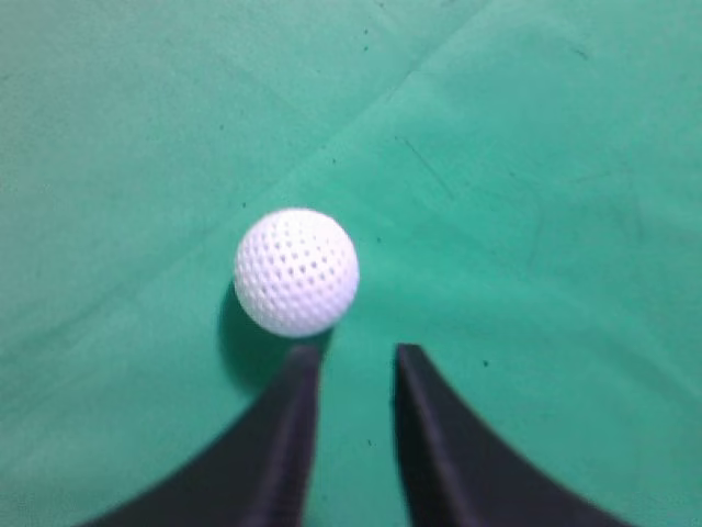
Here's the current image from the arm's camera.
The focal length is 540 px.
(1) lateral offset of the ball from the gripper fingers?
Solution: Left: 1.8 cm.
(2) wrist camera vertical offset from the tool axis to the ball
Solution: Up: 1.4 cm.
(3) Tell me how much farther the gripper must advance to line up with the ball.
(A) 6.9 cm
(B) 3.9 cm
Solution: (B) 3.9 cm
